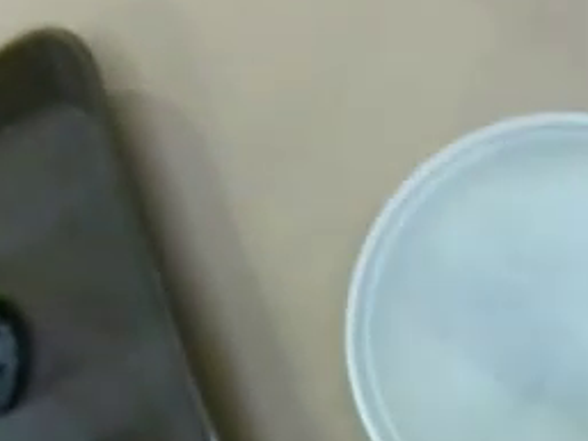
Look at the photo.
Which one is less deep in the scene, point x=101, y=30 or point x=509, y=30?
point x=509, y=30
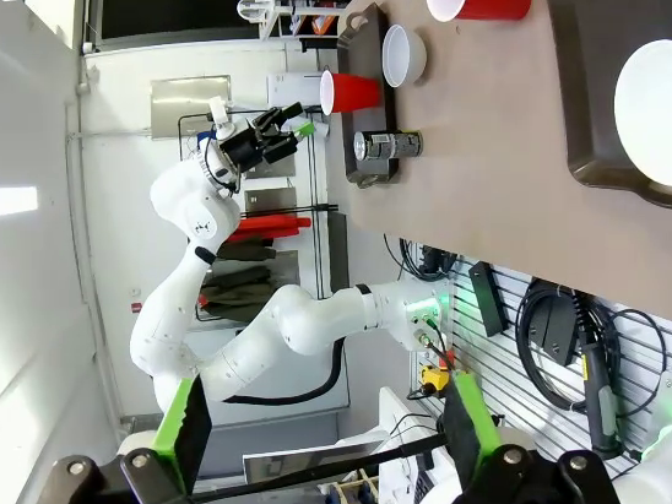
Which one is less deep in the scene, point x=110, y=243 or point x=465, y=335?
point x=465, y=335
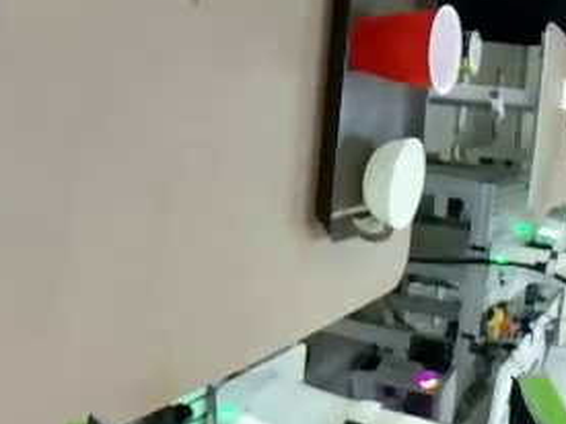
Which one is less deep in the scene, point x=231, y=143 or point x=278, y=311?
point x=231, y=143
